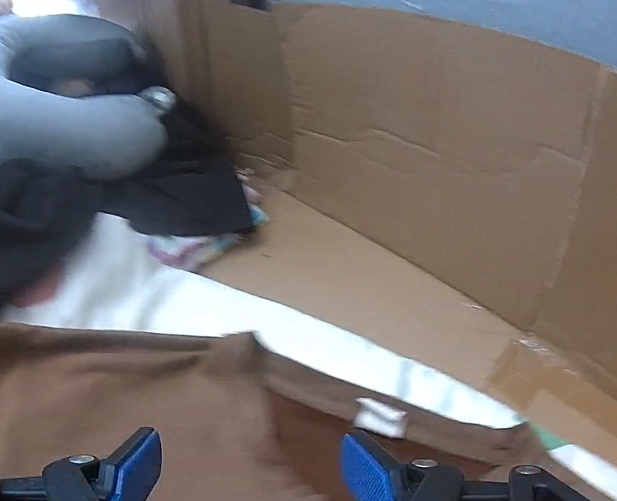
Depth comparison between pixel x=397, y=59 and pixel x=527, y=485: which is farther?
pixel x=397, y=59
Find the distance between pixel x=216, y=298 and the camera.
37.1 centimeters
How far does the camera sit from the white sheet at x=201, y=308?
36.1 centimeters
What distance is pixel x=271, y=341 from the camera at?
33.1 centimeters
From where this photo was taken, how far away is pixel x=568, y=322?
33.0 centimeters
